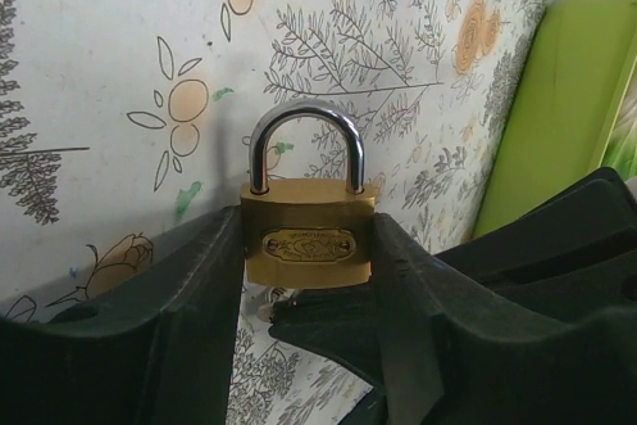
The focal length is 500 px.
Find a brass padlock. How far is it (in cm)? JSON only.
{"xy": [305, 227], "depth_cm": 13.5}
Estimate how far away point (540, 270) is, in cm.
16.4
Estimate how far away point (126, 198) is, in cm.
11.5
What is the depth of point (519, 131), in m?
0.43
